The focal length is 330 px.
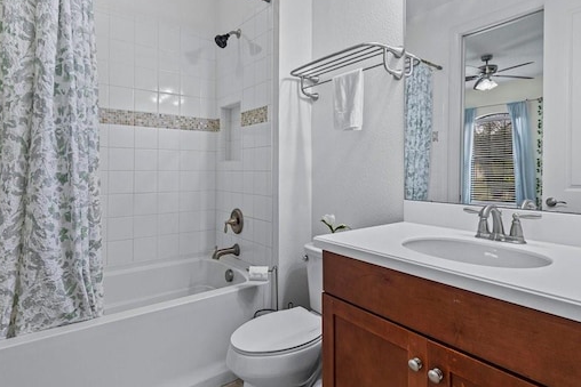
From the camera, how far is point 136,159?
2368mm

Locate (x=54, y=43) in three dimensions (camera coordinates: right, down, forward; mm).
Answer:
(-997, -636, 1377)

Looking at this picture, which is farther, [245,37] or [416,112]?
[245,37]

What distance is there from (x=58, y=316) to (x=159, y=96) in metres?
1.59

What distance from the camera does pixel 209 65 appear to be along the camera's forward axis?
2.64 m

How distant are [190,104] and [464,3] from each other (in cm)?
199

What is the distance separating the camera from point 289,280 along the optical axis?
2006 mm

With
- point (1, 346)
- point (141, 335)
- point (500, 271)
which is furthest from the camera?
point (141, 335)

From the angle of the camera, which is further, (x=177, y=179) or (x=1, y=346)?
(x=177, y=179)

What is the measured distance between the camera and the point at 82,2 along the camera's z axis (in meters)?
1.48

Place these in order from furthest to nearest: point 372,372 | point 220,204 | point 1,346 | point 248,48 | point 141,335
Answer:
point 220,204
point 248,48
point 141,335
point 1,346
point 372,372

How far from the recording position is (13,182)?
1.32 m

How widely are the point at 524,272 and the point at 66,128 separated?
1.69m

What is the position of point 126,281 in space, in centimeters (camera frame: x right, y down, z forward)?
(-109, 58, 226)

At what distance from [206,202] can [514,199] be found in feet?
7.08

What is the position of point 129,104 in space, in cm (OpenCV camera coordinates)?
(-113, -64, 231)

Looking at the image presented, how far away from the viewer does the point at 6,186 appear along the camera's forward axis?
1.31 m

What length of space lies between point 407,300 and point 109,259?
2.09 meters

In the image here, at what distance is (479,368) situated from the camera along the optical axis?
70 centimetres

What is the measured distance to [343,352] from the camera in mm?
1040

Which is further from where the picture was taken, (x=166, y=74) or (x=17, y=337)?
(x=166, y=74)

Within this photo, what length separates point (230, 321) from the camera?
5.88ft

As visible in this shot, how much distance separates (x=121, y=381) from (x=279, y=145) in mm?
1352
